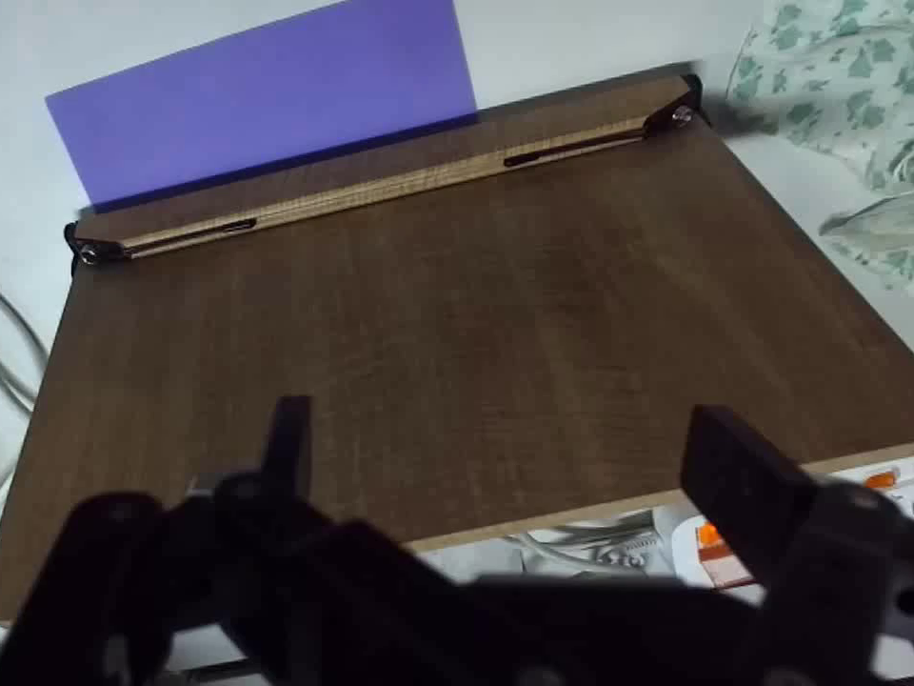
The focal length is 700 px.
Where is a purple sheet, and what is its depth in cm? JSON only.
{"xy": [344, 74], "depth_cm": 44.0}
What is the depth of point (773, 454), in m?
0.132
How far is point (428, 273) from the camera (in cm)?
37.8
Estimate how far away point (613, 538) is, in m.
0.576
